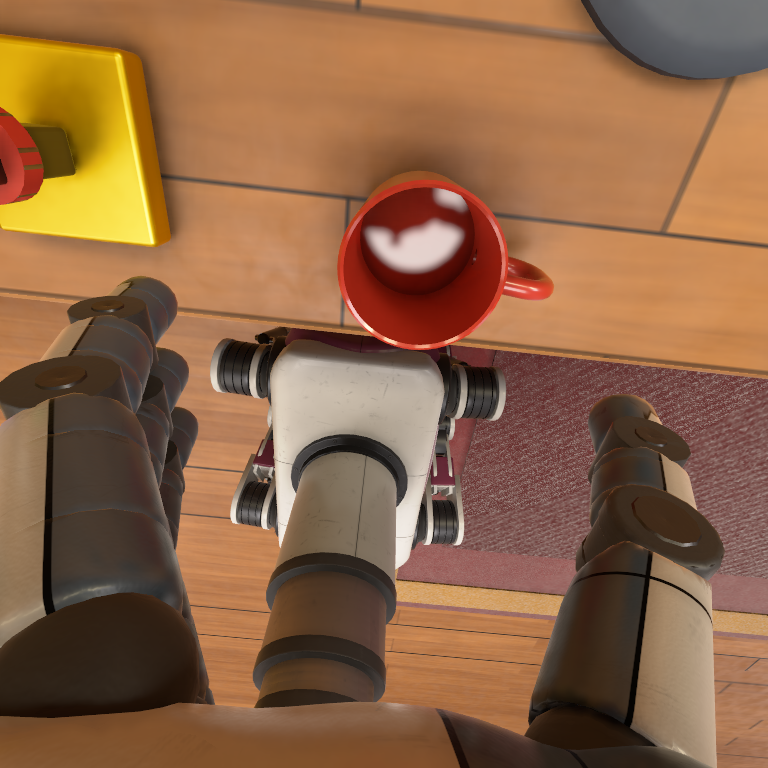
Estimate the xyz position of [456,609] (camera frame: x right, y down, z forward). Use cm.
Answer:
(32.3, 100.5, 182.1)

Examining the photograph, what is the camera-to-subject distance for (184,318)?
115.8cm

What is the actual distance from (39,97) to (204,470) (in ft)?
4.629

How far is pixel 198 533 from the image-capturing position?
1655mm

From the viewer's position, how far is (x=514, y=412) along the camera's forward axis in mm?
1233

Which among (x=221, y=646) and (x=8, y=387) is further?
(x=221, y=646)

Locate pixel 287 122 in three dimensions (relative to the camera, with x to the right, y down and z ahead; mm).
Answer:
(-56, -153, 239)

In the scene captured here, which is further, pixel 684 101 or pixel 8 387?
pixel 684 101

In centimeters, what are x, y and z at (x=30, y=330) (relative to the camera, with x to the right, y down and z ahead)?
(-103.5, -15.7, 119.6)

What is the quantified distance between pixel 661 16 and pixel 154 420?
0.280 meters

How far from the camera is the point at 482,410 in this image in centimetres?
67.5

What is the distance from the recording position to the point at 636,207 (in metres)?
0.256

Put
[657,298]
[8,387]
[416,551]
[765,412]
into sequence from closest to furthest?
[8,387], [657,298], [765,412], [416,551]

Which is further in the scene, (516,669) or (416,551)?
(516,669)

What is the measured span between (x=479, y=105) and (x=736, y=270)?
0.204 metres

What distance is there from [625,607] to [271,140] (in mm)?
276

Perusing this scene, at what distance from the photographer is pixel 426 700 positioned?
2376 mm

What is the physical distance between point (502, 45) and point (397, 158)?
76 mm

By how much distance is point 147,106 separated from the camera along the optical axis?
0.764 feet

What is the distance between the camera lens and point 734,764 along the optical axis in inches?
106.62

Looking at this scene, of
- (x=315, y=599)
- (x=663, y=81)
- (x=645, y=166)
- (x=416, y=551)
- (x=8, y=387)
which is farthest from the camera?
(x=416, y=551)

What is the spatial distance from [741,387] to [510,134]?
1326 millimetres

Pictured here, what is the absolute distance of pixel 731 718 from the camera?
7.724ft
